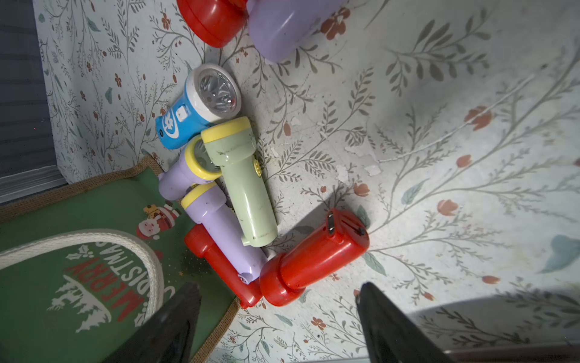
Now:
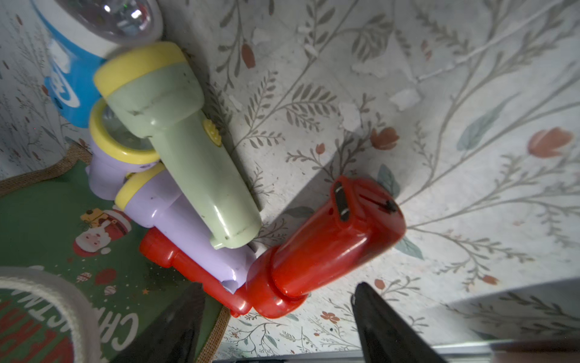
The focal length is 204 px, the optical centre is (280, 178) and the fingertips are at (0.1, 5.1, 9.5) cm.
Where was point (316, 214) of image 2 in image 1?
[315, 231]
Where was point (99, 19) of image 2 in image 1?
[208, 99]
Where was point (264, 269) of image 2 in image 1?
[275, 267]
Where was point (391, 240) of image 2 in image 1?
[360, 252]
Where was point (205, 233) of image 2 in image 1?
[236, 234]
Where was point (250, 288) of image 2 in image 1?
[262, 280]
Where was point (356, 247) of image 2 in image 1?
[337, 252]
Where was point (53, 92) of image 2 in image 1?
[161, 127]
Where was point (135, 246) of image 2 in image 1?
[176, 238]
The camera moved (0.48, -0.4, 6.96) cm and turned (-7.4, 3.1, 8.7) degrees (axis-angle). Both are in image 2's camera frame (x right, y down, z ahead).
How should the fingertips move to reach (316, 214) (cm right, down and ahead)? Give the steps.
Same point in image 1: (315, 231)
Lens distortion: small, but non-square pixels can throw off triangulation
Estimated depth ≈ 11.7 cm
Right of the camera = (x − centre x) × depth ÷ focal length = (316 − 280) × 11.7 ÷ 204 = 2.1 cm
Down from the camera = (y − centre y) × depth ÷ focal length = (214 − 178) × 11.7 ÷ 204 = 2.1 cm
From the fingertips = (right, down, depth) − fingertips = (2.1, 2.1, 11.7) − (0.1, 5.1, 9.5) = (2.0, -3.0, 2.2) cm
Between the fingers? no
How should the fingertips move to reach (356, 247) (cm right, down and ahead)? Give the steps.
Same point in image 1: (337, 252)
Lens distortion: small, but non-square pixels can throw off triangulation
Estimated depth ≈ 9.6 cm
Right of the camera ≈ 3.6 cm
Down from the camera ≈ 3.1 cm
From the fingertips = (right, down, depth) − fingertips = (3.6, 3.1, 9.6) − (0.1, 5.1, 9.5) = (3.5, -2.0, 0.1) cm
Between the fingers? maybe
